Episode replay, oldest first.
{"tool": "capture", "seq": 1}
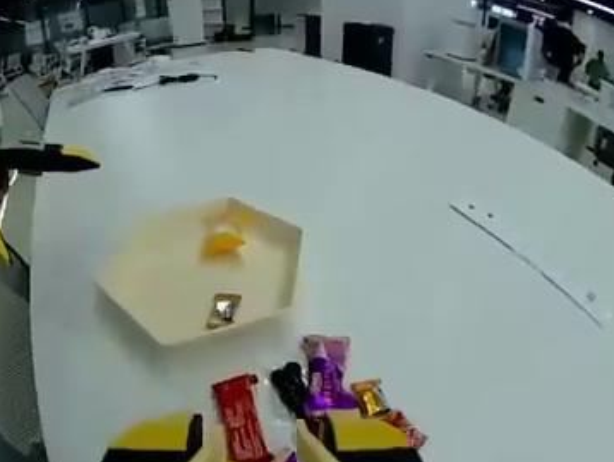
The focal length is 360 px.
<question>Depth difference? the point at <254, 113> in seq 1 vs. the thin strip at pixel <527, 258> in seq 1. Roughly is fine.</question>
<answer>Roughly 0.39 m farther from the camera.</answer>
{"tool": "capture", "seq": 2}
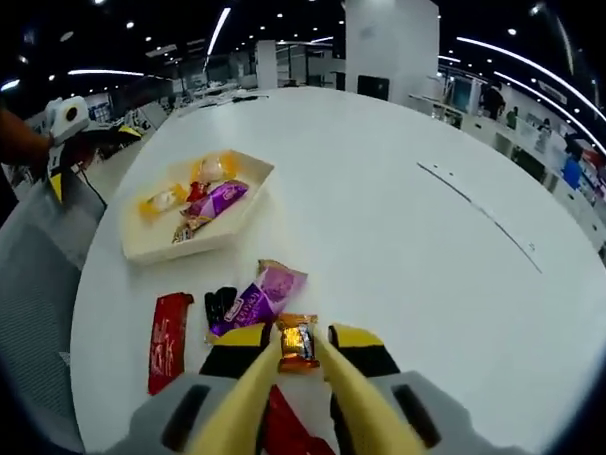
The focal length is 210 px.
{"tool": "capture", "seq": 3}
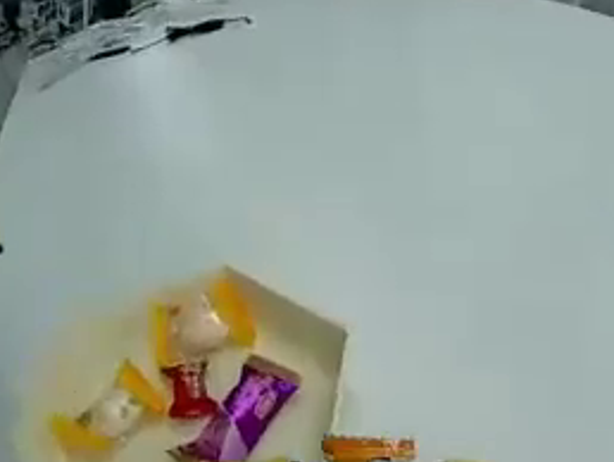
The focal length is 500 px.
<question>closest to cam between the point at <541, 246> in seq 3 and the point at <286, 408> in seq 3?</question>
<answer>Going with the point at <286, 408> in seq 3.</answer>
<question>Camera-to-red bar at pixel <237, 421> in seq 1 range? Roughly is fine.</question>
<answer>It's about 0.23 m away.</answer>
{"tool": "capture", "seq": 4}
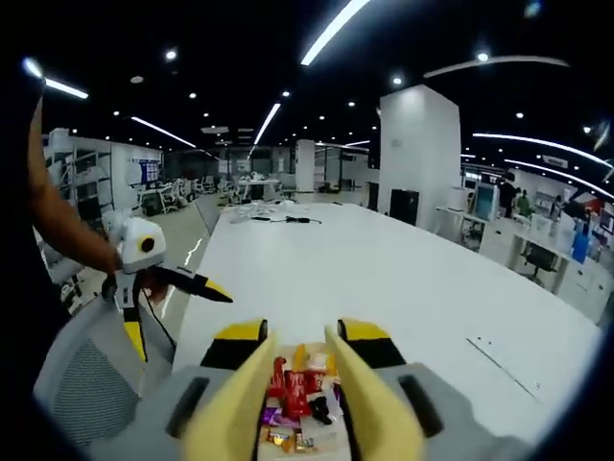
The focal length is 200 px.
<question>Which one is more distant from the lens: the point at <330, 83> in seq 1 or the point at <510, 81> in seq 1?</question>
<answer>the point at <510, 81> in seq 1</answer>
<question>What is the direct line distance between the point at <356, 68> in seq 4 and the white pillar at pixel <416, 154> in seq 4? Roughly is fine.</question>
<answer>My estimate is 1.58 m.</answer>
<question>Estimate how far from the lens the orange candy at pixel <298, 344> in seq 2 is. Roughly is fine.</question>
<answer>Somewhere near 0.11 m.</answer>
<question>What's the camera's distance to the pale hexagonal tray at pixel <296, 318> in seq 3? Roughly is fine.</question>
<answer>Estimated at 0.31 m.</answer>
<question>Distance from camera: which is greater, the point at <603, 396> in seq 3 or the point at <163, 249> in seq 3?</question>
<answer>That's the point at <163, 249> in seq 3.</answer>
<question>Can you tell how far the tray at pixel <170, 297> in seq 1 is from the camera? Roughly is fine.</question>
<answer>Roughly 0.34 m.</answer>
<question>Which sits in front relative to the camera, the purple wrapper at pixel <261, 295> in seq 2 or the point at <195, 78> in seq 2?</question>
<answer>The nearer one is the purple wrapper at pixel <261, 295> in seq 2.</answer>
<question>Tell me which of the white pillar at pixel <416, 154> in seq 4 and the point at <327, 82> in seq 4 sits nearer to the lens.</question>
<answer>the white pillar at pixel <416, 154> in seq 4</answer>
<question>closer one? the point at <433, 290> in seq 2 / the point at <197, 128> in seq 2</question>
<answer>The point at <433, 290> in seq 2, I think.</answer>
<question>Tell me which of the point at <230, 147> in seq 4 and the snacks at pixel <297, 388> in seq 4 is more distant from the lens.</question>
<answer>The point at <230, 147> in seq 4 is more distant.</answer>
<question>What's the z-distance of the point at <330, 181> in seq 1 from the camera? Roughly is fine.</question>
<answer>Around 0.56 m.</answer>
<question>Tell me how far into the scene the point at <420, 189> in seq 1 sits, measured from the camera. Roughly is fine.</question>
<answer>Looks like 0.56 m.</answer>
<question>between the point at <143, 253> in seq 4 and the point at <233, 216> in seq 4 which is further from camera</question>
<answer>That's the point at <233, 216> in seq 4.</answer>
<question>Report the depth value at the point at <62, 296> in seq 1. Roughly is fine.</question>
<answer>0.33 m, roughly.</answer>
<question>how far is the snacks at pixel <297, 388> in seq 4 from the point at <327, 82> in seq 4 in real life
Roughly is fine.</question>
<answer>3.83 m</answer>
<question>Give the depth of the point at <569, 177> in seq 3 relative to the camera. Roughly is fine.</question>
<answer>Roughly 0.42 m from the viewpoint.</answer>
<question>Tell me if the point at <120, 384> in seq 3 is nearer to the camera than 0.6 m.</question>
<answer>yes</answer>
